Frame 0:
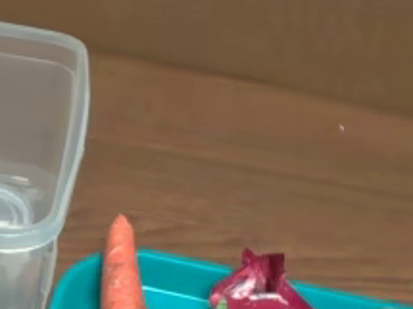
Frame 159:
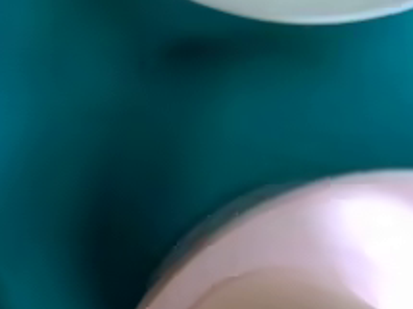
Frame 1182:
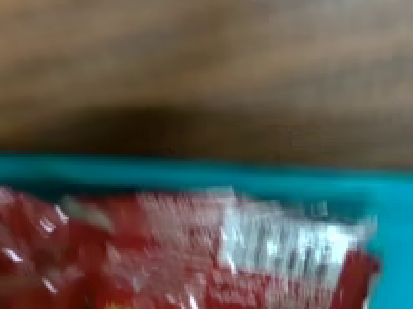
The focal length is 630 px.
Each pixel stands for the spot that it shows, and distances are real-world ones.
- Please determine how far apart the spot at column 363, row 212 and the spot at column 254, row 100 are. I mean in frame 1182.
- Roughly 4.3 centimetres in a straight line.
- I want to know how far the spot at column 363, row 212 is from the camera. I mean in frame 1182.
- About 17.6 centimetres.
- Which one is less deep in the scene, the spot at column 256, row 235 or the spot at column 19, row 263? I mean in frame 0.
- It's the spot at column 19, row 263.
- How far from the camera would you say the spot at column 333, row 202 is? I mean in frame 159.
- Close to 15.9 centimetres.
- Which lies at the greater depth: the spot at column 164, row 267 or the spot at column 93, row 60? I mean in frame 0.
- The spot at column 93, row 60.
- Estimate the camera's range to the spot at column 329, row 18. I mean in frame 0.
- The spot at column 329, row 18 sits about 60.9 centimetres away.
